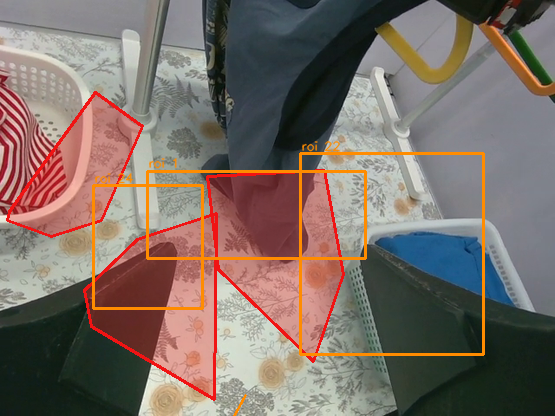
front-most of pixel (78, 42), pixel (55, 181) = pixel (55, 181)
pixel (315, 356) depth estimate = 52.3 cm
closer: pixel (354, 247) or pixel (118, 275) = pixel (118, 275)
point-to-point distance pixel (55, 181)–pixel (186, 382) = 30.8 cm
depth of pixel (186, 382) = 43.9 cm
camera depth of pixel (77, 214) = 46.6 cm
